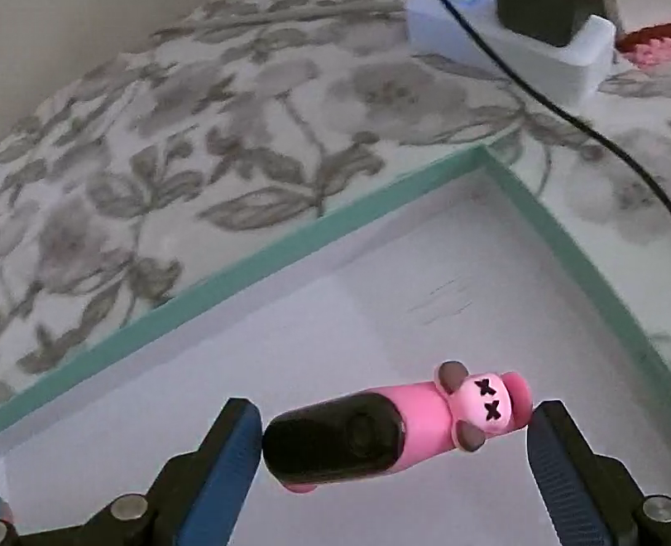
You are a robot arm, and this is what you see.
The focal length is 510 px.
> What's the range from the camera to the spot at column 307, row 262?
8.2 inches.
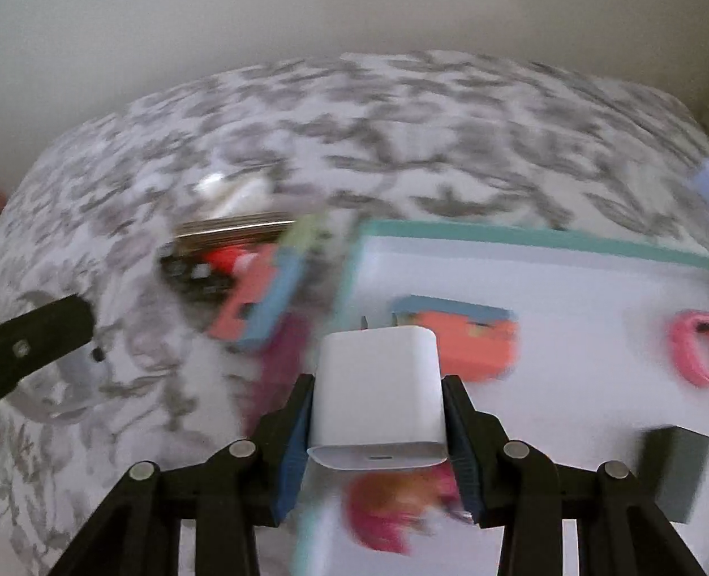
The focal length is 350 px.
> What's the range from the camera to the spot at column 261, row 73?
15.8 inches.
